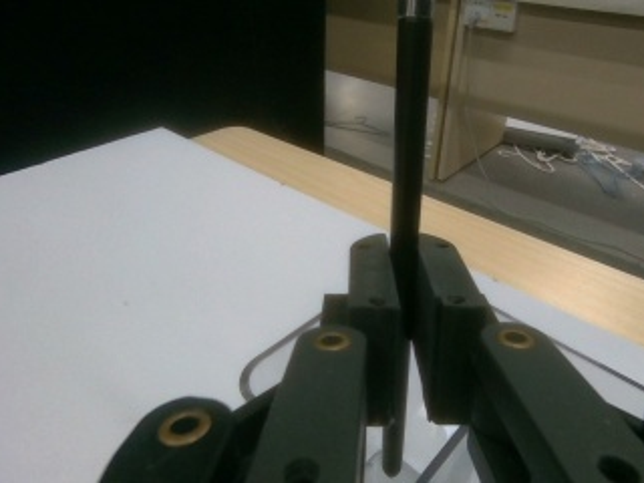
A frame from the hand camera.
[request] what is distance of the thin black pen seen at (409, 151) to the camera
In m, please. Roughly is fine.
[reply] 0.09 metres
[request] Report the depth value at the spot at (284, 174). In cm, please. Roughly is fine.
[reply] 44 centimetres
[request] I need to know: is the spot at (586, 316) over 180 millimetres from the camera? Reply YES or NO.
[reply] YES
